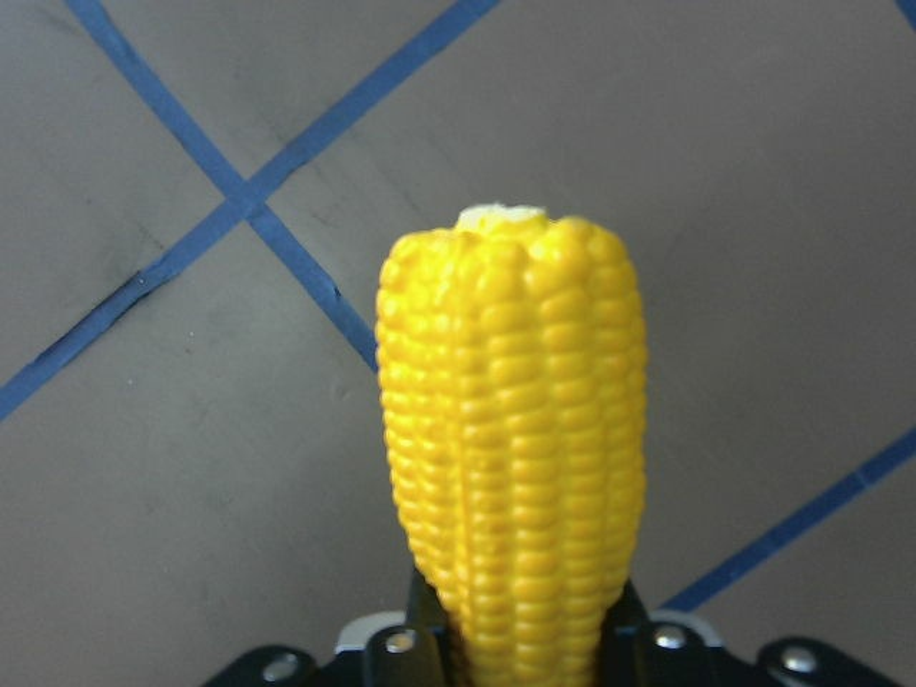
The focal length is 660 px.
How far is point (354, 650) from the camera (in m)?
0.12
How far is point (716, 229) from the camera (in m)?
0.25
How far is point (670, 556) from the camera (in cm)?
26.6
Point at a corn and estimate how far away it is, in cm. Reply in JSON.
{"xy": [508, 458], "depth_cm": 11.0}
